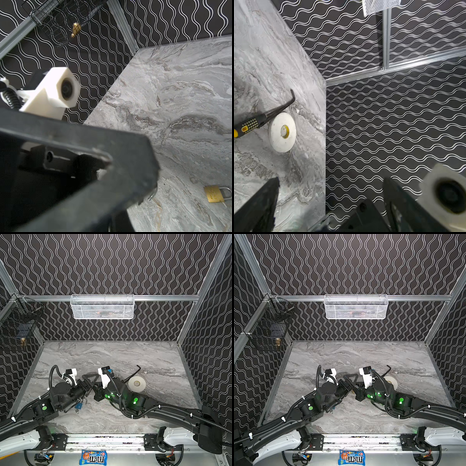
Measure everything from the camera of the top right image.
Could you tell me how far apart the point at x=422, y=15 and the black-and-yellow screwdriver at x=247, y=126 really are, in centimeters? About 74.1 cm
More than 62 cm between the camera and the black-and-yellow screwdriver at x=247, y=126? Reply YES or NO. NO
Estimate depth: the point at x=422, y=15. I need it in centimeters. About 57.4 cm
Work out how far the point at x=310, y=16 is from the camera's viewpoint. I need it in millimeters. About 514 mm
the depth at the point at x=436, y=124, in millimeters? About 677 mm
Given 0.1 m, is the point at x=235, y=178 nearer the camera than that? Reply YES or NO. NO
